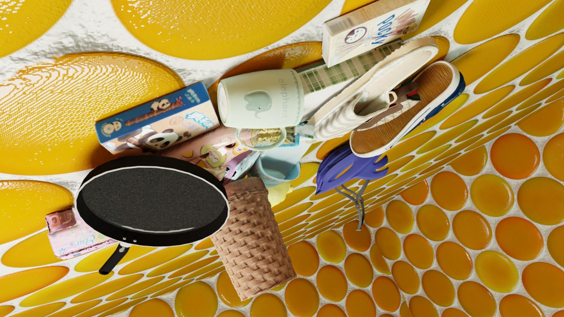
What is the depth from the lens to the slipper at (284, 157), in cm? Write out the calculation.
Edge pixels: (259, 177), (311, 126)
Physical span across the line of sight ≈ 15.0 cm
Span in the image = sqrt((311 - 259)^2 + (177 - 126)^2) = 73 px
Focal length ≈ 400 px
Depth = focal length * physical span / span in the image = 400 * 15.0 / 73 = 82.2 cm
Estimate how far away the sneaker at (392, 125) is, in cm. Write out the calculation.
Edge pixels: (355, 154), (457, 68)
Physical span across the line of sight ≈ 30.4 cm
Span in the image = sqrt((457 - 355)^2 + (154 - 68)^2) = 133 px
Depth = focal length * physical span / span in the image = 400 * 30.4 / 133 = 91.4 cm
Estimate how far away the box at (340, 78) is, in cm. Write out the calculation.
Edge pixels: (302, 120), (402, 41)
Physical span across the line of sight ≈ 21.3 cm
Span in the image = sqrt((402 - 302)^2 + (120 - 41)^2) = 127 px
Depth = focal length * physical span / span in the image = 400 * 21.3 / 127 = 67.1 cm
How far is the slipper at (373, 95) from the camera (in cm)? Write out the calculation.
Edge pixels: (309, 142), (437, 43)
Physical span across the line of sight ≈ 25.9 cm
Span in the image = sqrt((437 - 309)^2 + (142 - 43)^2) = 162 px
Depth = focal length * physical span / span in the image = 400 * 25.9 / 162 = 64.0 cm
